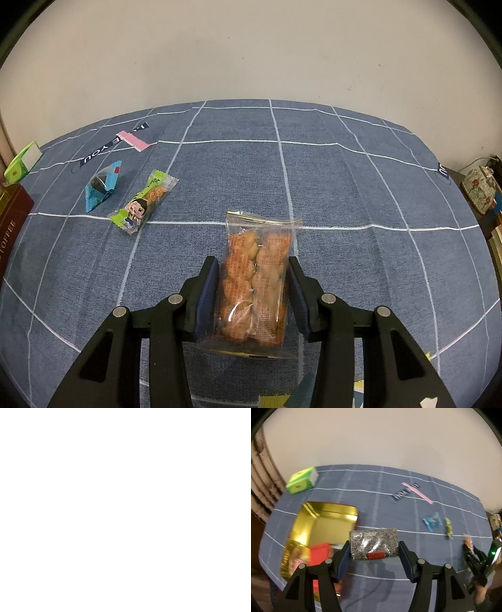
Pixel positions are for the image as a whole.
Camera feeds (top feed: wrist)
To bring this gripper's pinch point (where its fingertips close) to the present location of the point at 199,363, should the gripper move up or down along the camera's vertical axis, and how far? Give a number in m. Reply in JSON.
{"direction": "down", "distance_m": 0.052}

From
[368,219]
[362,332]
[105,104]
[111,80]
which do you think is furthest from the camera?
[105,104]

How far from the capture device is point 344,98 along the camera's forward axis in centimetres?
30.8

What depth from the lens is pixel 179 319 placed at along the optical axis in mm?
66

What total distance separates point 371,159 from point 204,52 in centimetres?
33.5

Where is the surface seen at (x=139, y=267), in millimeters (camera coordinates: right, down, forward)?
(-83, 41, 123)

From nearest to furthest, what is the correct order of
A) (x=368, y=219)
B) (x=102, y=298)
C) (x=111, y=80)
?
1. (x=102, y=298)
2. (x=368, y=219)
3. (x=111, y=80)

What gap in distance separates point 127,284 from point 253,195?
0.127 metres

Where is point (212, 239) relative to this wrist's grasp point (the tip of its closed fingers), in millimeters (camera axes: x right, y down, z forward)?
(-29, -17, 11)

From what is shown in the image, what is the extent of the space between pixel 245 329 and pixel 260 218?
0.084 m

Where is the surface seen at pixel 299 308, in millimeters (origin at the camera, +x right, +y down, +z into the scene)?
(22, 43, 78)

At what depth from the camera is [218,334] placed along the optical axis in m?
0.087

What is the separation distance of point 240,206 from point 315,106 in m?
0.284

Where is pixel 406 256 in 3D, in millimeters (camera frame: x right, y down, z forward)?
(137, 38, 126)

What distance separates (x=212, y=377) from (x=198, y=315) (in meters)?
0.055

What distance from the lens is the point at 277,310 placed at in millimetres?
92

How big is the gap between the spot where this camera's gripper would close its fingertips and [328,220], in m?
0.073

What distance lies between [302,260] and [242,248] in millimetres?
46

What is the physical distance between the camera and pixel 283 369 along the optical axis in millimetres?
84

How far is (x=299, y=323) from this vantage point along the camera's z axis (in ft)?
0.237

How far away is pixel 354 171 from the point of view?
19.4 centimetres

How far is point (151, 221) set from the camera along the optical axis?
150mm

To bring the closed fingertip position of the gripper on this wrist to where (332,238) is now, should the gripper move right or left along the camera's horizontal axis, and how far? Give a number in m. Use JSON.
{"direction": "right", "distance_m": 0.063}

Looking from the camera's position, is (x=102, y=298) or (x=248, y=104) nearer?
(x=102, y=298)

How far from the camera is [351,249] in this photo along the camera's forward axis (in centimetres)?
13.4

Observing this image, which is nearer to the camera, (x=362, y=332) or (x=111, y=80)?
(x=362, y=332)
